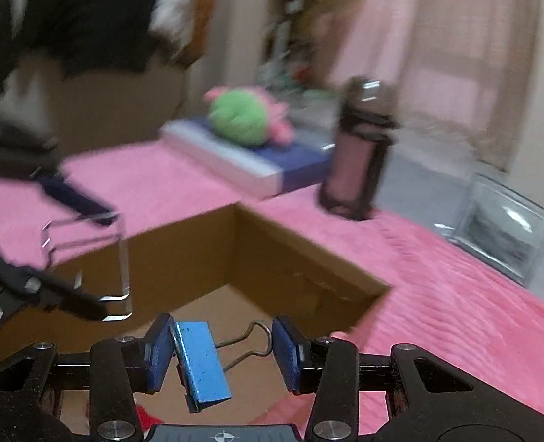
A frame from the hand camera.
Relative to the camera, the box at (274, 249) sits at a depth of 16.1 in.
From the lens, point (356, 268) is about 13.7 in away.
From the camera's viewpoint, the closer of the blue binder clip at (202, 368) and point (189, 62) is the blue binder clip at (202, 368).
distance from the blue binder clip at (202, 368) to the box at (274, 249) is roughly 11.3 in
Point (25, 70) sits 46.8 in from the camera.
